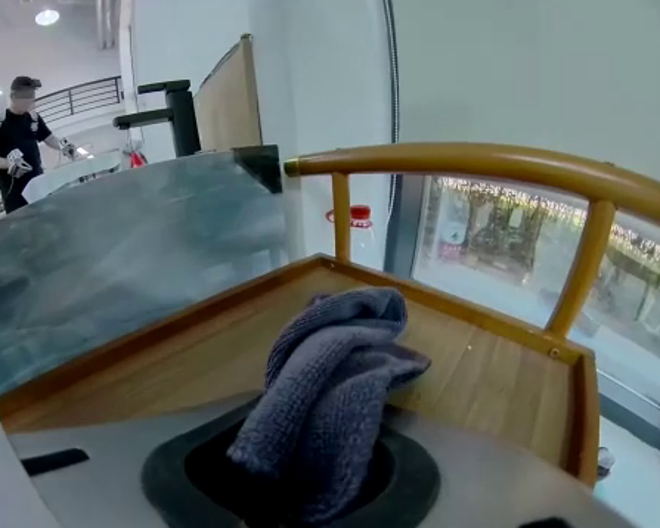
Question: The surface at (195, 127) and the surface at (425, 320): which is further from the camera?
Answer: surface at (195, 127)

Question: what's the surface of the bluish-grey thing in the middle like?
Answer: it has a fuzzy, ribbed terry-like texture.

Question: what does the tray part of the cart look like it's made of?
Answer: it looks like it's made of wood.

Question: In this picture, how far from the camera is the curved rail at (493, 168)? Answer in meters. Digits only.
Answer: 0.136

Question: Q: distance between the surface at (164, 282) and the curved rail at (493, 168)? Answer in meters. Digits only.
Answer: 0.322

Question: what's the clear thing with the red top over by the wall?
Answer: a plastic bottle

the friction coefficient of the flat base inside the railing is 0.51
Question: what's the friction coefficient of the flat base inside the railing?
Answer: 0.51

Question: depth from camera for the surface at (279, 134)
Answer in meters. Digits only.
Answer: 0.321

